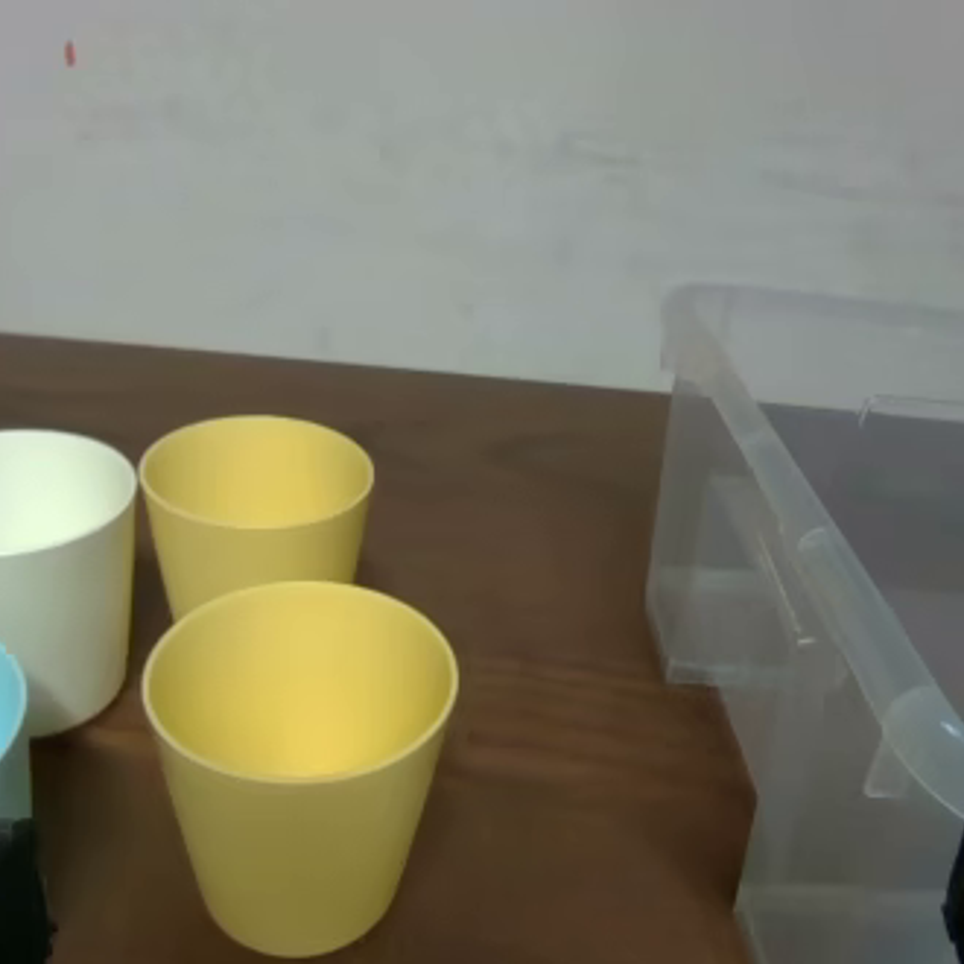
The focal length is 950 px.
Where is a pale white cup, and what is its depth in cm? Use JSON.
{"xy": [1, 509], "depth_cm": 32.5}
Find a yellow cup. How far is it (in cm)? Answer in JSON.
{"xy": [302, 676], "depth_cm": 27.2}
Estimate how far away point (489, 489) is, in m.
0.492
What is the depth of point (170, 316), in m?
0.584
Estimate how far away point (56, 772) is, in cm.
30.6
